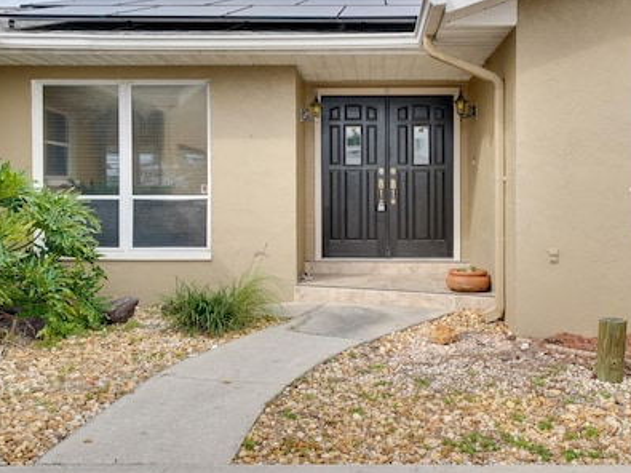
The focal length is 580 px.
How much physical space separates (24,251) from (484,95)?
5.06m

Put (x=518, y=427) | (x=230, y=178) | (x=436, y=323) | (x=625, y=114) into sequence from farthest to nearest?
(x=230, y=178) > (x=436, y=323) > (x=625, y=114) > (x=518, y=427)

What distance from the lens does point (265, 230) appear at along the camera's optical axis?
6860mm

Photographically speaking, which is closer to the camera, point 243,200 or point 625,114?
point 625,114

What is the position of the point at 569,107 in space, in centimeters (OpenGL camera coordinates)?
(227, 115, -490)

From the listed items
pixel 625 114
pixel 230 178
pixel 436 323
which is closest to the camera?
pixel 625 114

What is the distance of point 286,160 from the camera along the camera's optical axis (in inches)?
266

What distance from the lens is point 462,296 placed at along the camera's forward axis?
20.3 ft

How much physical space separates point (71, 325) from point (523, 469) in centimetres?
429

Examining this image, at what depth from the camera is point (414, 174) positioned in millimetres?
7841

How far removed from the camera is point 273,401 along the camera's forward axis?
388 centimetres

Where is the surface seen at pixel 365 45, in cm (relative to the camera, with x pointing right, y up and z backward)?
(52, 200, -591)

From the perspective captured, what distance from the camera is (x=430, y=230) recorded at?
7.89 metres

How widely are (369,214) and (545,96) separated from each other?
135 inches

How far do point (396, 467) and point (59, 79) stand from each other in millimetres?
5935

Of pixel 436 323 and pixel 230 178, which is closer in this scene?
pixel 436 323

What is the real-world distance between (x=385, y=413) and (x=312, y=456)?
0.69m

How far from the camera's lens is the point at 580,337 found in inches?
196

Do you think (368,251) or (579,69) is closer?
(579,69)

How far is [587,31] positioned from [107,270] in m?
5.71

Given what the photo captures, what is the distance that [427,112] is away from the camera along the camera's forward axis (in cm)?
777

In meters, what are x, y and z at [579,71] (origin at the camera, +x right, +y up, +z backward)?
(2.34, 1.47, -4.85)

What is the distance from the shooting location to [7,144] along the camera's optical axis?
694 centimetres
